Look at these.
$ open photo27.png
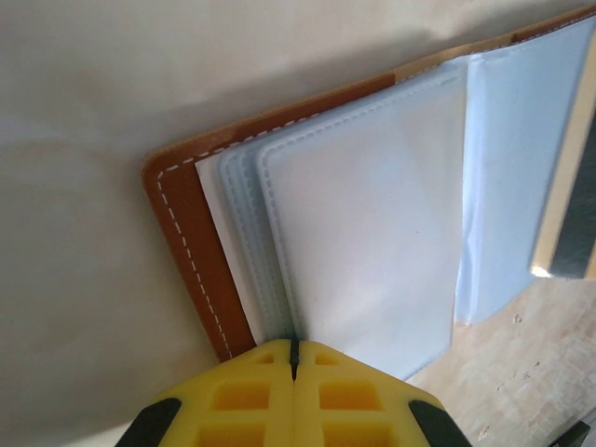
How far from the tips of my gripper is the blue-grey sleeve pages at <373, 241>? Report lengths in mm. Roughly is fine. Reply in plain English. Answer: The separation between the fingertips and the blue-grey sleeve pages at <373, 241> measures 36 mm.
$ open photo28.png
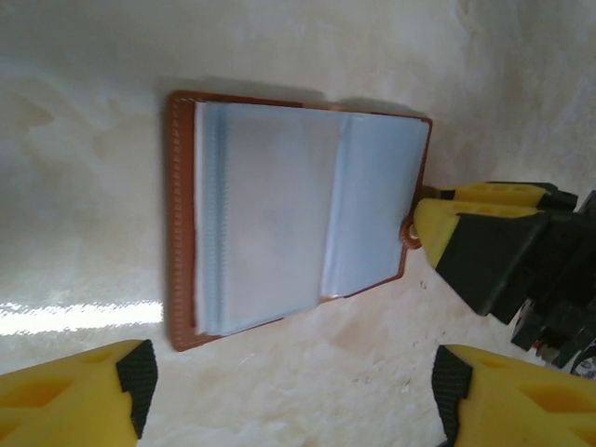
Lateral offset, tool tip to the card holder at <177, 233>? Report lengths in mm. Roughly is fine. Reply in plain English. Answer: Centering the tool tip on the card holder at <177, 233> calls for a sideways translation of 45 mm to the left.
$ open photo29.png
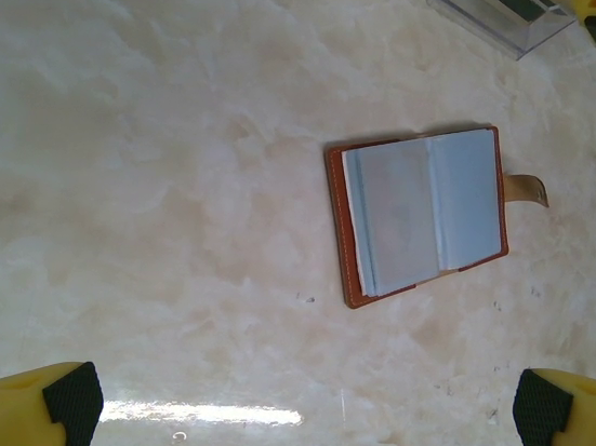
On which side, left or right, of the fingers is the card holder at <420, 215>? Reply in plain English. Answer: In the photo, the card holder at <420, 215> is found to the right of the gripper.
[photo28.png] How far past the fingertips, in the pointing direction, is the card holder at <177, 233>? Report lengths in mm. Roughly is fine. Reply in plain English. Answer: Only counting the approach direction, the card holder at <177, 233> is forward of the fingertip plane by 56 mm.
